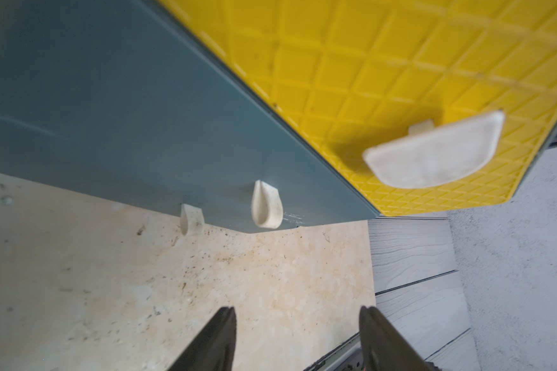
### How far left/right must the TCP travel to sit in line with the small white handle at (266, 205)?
0.4 in to the left

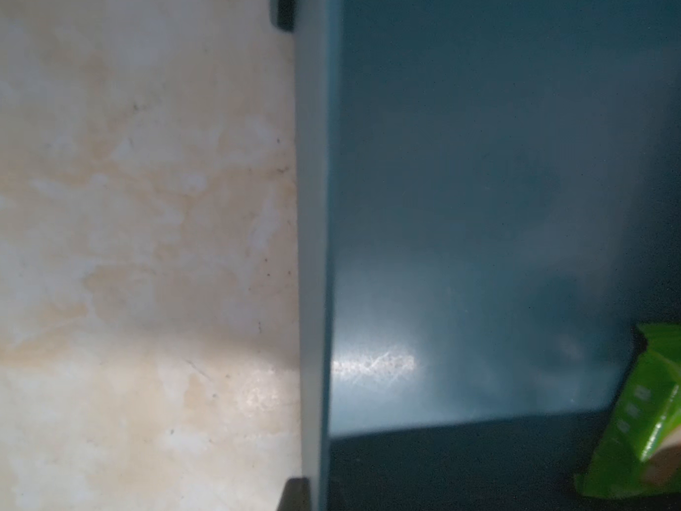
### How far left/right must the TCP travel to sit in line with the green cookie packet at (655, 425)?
5.2 in to the right

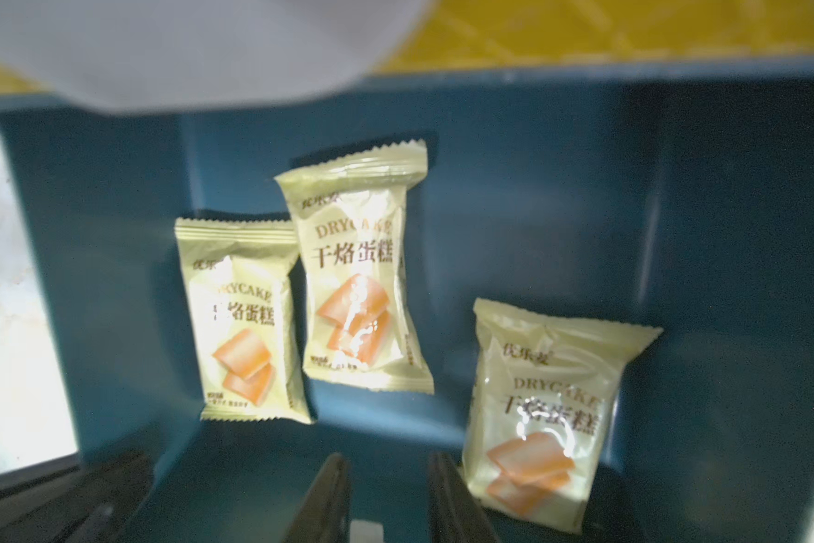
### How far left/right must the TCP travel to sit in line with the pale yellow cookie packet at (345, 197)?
1.0 in to the left

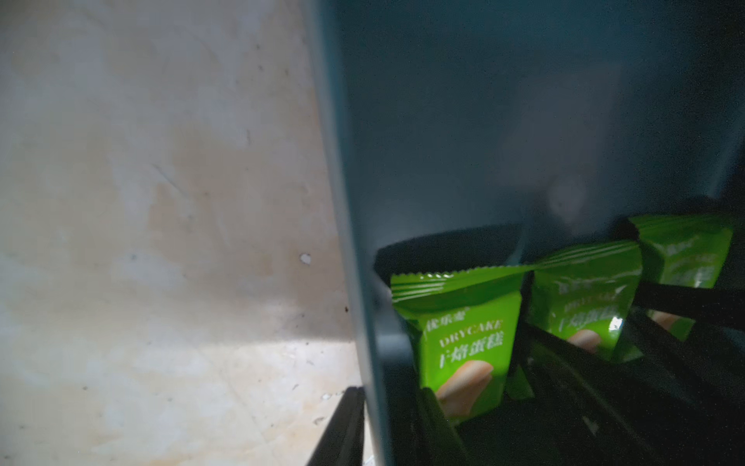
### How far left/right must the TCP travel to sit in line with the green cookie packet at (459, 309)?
1.0 in to the right

